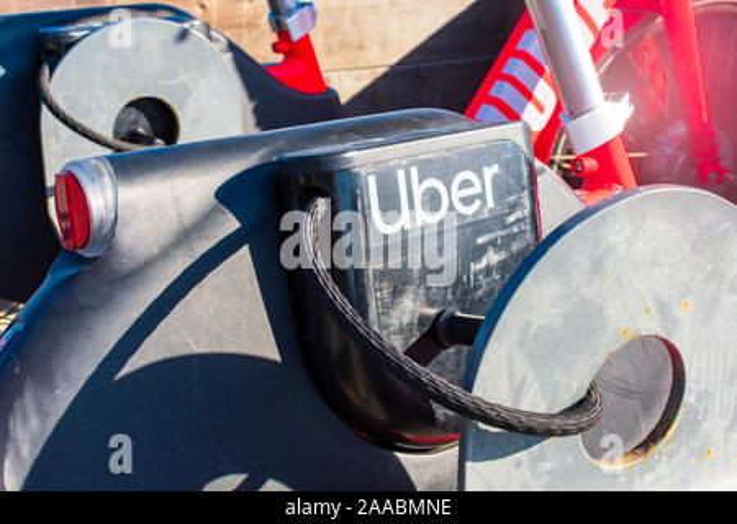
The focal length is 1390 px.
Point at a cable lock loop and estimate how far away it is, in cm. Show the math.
Location: (429, 380)
Endpoints: (308, 272), (580, 433)
Size in the image = sqrt((580 - 308)^2 + (433 - 272)^2) = 316 px
Actual size: about 21.0 cm
Distance = focal length * actual size / size in the image = 1390 * 21.0 / 316 = 92.4 cm
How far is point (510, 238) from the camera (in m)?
1.070
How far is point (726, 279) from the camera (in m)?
1.029
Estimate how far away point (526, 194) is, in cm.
107.6
